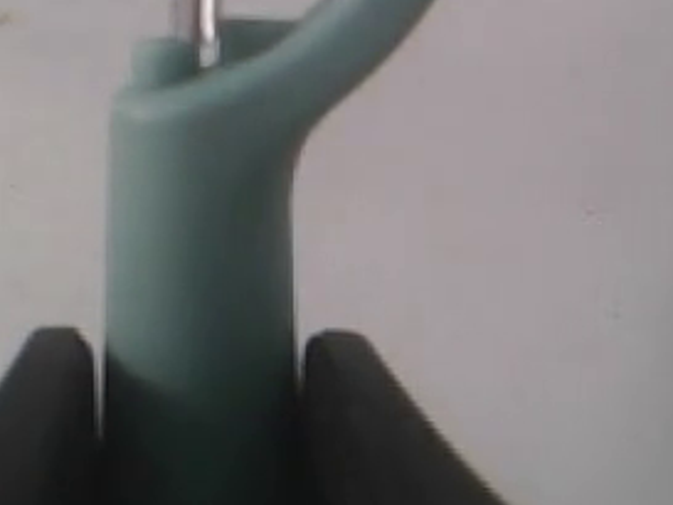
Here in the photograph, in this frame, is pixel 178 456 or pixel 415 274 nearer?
pixel 178 456

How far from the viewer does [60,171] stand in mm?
261

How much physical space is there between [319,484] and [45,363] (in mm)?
28

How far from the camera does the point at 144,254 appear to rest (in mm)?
106

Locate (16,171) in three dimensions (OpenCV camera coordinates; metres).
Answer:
(-0.070, -0.017, 0.260)

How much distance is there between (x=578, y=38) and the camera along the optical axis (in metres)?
0.26

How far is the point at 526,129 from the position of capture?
26.3 centimetres

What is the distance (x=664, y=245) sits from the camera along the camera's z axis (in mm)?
266

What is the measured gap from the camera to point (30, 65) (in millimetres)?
258

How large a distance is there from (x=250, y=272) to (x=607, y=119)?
17.1 centimetres

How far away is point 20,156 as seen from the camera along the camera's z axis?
0.853ft

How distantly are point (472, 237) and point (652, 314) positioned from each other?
4.0 cm

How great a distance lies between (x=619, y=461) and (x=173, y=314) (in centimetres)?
18.4

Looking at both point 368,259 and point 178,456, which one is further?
point 368,259

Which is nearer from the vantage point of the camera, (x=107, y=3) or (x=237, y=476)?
(x=237, y=476)

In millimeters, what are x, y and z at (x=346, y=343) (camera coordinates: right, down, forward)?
(1, 8, 116)

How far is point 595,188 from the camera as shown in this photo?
0.867ft

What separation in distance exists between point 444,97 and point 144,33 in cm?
6.6

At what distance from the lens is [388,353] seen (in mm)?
267

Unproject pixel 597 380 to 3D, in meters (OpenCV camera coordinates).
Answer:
(0.054, 0.026, 0.268)
